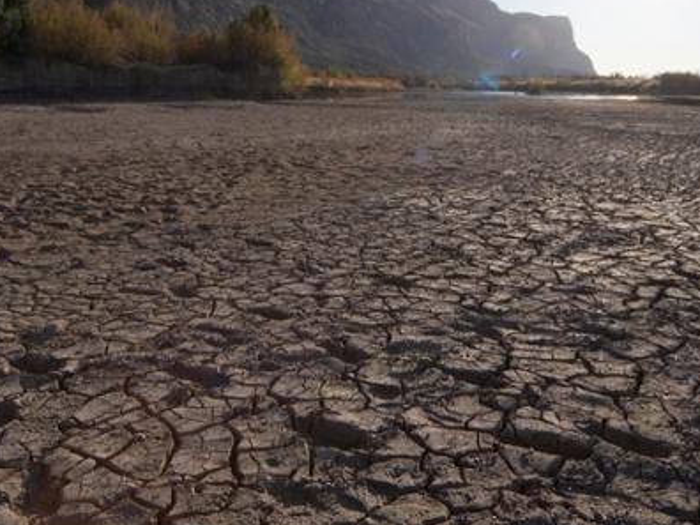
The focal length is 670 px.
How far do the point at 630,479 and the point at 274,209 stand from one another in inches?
165

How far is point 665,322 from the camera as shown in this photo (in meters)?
3.37

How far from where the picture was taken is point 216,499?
1954 millimetres

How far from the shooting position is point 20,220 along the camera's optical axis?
5.17m

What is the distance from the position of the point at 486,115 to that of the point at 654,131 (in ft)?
19.4

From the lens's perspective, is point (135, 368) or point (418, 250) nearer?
point (135, 368)

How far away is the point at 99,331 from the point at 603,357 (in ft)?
7.41

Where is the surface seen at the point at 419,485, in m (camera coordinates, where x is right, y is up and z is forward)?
(0.21, -0.66, 2.05)

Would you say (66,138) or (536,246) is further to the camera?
(66,138)

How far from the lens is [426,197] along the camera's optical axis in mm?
6540

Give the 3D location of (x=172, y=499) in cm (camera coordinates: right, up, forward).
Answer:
(-50, -66, 194)

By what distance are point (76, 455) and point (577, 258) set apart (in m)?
3.38

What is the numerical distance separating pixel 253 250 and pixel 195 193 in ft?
7.02

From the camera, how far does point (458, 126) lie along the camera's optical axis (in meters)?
15.7

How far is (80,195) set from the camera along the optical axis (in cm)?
613

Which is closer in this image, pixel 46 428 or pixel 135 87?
pixel 46 428

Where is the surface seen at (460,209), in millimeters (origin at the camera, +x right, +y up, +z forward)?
(988, 481, 5981)

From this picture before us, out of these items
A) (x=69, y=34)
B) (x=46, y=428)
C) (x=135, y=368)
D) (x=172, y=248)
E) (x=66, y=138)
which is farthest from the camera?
(x=69, y=34)

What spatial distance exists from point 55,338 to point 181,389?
2.74 feet

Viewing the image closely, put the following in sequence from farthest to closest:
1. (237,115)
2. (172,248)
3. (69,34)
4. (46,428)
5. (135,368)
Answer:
(69,34) → (237,115) → (172,248) → (135,368) → (46,428)

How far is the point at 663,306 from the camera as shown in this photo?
360cm

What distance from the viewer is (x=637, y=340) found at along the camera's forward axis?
123 inches

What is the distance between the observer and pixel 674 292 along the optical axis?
3.83 metres
